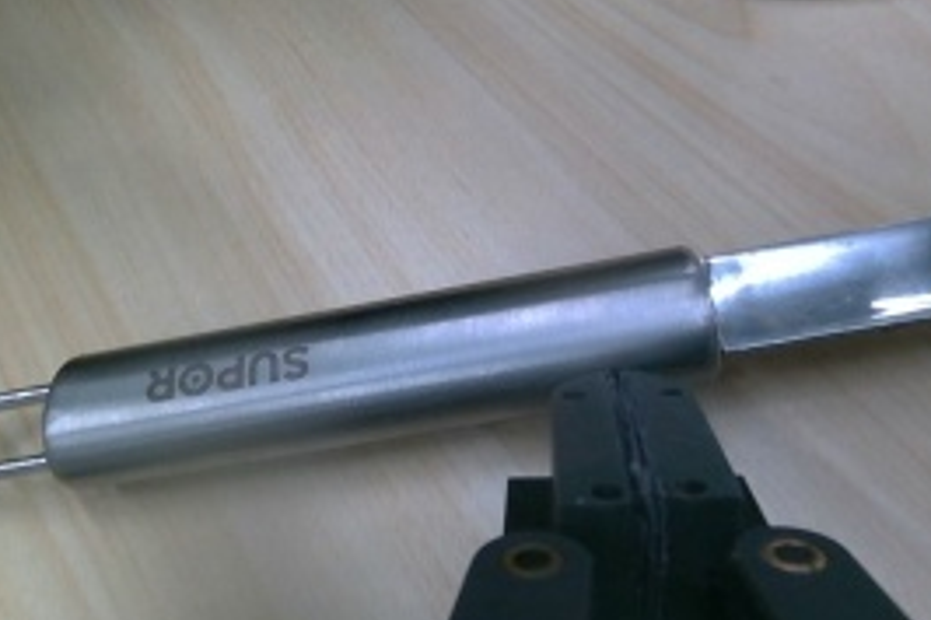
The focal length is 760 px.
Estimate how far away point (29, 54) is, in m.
0.175
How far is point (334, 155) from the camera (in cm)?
15.1
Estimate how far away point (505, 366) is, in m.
0.097
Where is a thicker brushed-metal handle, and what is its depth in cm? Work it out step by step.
Pixel: (386, 362)
Endpoints: (365, 304), (389, 435)
Span in pixels = √((389 − 365)² + (435 − 304)²) = 133 px
Physical span ≈ 2.0 cm
Distance = focal length × physical span ÷ span in pixels = 760 × 2.0 ÷ 133 = 11.4 cm
